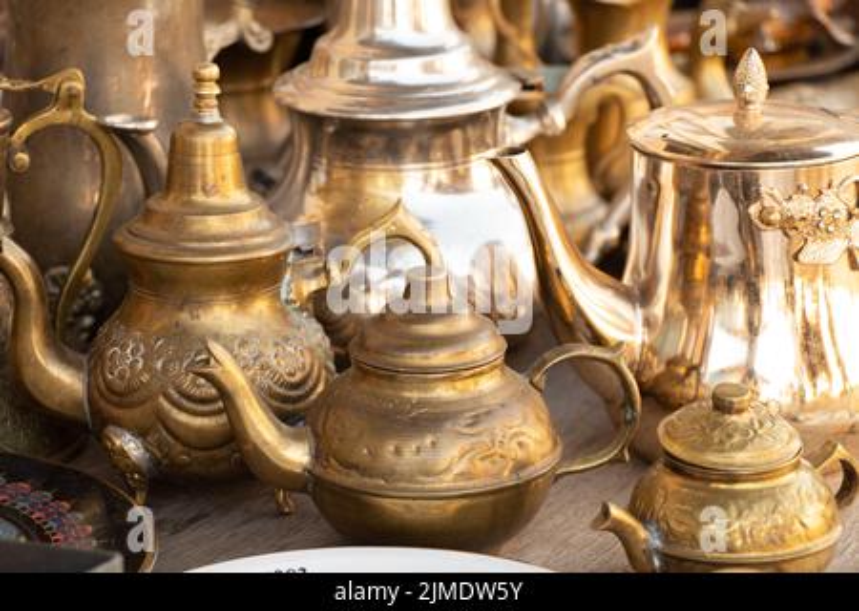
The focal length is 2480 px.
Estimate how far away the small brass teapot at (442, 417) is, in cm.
120.9
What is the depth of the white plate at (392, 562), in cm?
118.7
